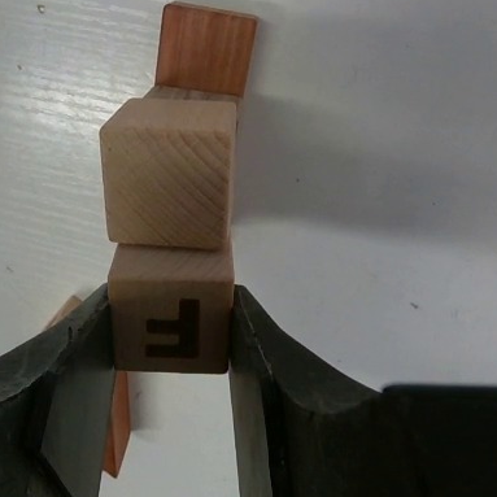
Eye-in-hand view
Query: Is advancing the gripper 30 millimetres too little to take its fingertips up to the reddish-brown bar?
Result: yes
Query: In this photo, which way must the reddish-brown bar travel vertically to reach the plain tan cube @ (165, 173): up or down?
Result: down
